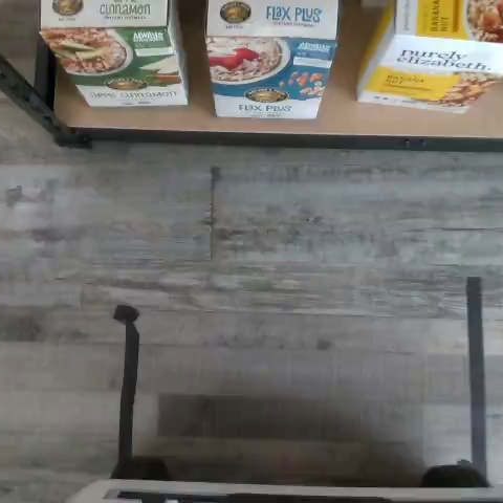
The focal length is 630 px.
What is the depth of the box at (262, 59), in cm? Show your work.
Actual size ≈ 12.3 cm
Edges: (209, 59), (332, 59)
Apparent size = 332 − 209 = 123 px
Distance from the camera = focal length × actual size ÷ apparent size = 630 × 12.3 ÷ 123 = 63.0 cm
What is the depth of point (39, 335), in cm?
87.3
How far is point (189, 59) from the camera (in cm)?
80.6
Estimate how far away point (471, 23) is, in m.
0.589
